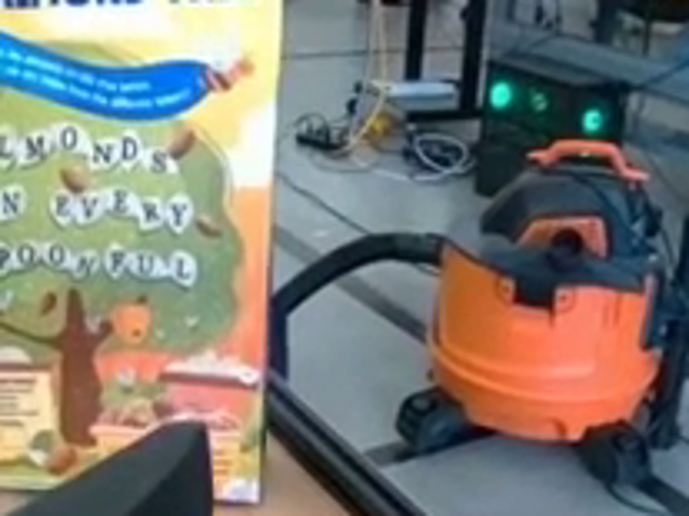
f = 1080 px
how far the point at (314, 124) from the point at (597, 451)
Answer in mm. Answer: 2498 millimeters
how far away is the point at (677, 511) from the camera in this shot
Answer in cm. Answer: 206.9 centimeters
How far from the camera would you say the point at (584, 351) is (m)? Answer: 2.117 meters
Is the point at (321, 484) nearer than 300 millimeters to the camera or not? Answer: No
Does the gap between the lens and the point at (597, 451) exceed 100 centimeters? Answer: Yes
